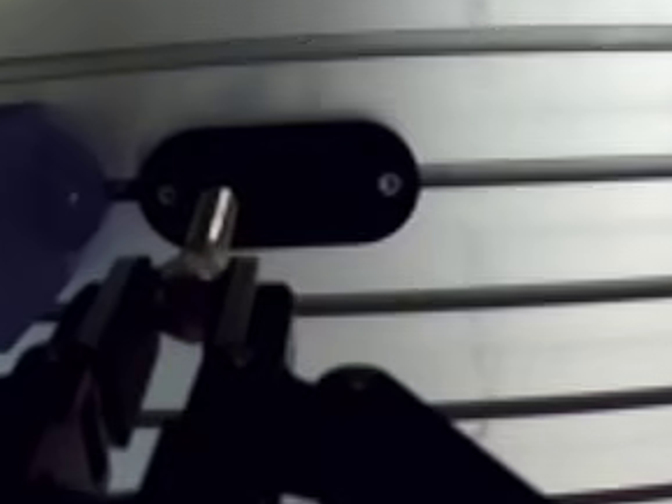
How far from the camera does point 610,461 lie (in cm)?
36.8

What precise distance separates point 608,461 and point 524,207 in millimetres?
123

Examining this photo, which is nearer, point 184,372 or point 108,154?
point 108,154

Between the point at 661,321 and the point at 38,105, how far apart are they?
262mm

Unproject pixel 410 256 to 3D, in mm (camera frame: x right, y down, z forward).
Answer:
(28, 2, 342)

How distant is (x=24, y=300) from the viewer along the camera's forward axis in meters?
0.303

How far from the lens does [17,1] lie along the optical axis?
1.040 ft

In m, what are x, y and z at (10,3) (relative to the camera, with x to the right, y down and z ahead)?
(-0.126, -0.095, 0.317)

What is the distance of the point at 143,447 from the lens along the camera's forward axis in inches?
14.60

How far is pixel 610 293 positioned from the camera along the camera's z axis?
0.349m

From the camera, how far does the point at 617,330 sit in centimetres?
34.9

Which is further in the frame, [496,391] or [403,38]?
[496,391]

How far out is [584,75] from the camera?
317 millimetres

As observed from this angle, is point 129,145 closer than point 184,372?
Yes

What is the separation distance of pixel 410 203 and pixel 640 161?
0.306 ft

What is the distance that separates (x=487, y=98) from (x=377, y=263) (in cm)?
7.6

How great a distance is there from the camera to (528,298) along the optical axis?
13.80 inches

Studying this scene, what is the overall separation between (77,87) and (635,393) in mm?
261

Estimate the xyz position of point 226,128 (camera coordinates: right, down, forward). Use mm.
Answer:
(-40, -45, 324)

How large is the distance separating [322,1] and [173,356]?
15.3 centimetres

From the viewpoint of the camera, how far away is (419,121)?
326 mm
